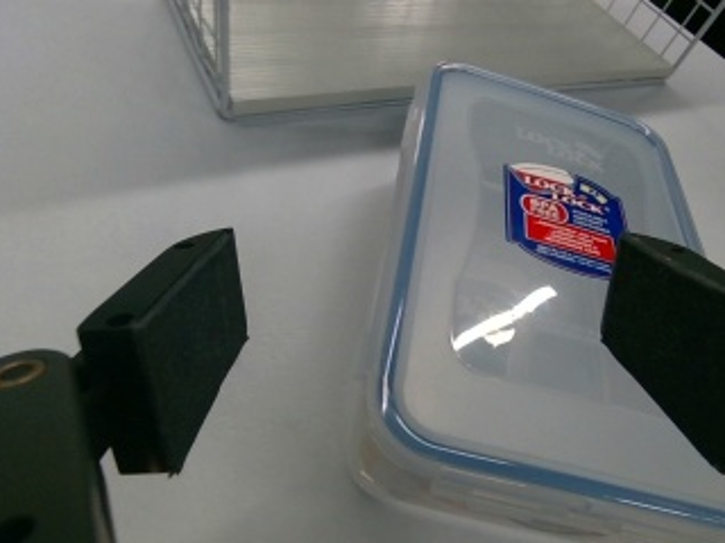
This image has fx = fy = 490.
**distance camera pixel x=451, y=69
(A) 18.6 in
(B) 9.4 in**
B

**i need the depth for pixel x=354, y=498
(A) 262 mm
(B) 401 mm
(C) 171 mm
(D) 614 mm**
C

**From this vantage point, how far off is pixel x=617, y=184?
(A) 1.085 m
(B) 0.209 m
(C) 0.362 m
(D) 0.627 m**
B

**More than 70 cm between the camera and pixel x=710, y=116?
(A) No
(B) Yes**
A

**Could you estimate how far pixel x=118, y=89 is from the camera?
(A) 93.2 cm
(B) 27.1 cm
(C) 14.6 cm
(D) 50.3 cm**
B

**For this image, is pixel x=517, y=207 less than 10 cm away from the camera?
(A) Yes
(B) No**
B

